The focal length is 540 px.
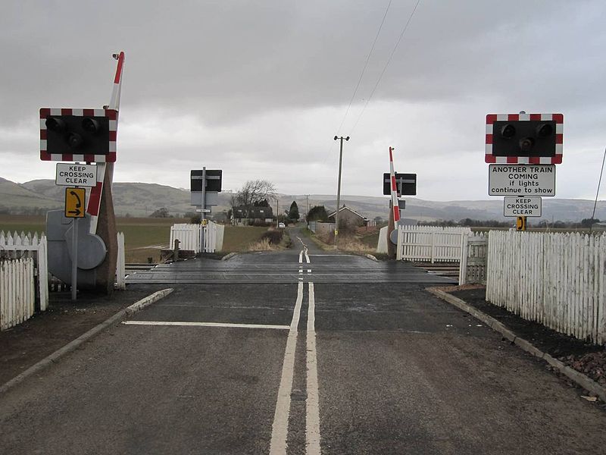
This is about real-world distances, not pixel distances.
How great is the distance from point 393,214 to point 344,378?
62.1 ft

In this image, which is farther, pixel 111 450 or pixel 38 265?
pixel 38 265

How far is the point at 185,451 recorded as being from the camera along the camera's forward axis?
410 centimetres

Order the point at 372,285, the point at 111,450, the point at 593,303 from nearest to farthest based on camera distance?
the point at 111,450, the point at 593,303, the point at 372,285

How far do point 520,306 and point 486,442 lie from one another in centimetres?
533

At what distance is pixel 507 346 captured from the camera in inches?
303

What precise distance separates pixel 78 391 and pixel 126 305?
4.54m

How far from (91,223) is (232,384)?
20.9 feet

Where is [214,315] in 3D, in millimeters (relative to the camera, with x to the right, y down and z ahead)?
(-1559, 1559, 9570)

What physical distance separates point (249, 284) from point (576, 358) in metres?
8.90

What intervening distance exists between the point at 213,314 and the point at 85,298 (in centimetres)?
288

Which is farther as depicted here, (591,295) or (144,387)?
(591,295)

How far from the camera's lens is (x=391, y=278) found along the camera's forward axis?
52.8ft

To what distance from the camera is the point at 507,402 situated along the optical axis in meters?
5.35

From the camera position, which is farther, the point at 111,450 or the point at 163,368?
the point at 163,368

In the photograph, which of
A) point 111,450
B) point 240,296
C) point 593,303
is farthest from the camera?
point 240,296

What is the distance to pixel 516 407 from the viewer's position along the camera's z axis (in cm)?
520

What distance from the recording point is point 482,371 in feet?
21.1

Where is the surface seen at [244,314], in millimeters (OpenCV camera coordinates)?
(-1062, 1569, 9805)

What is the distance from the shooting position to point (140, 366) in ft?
20.8

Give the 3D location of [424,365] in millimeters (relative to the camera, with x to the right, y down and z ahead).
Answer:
(1475, 1677, 6574)

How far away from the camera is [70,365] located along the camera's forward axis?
6355 mm

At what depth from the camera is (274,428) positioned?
4527 mm
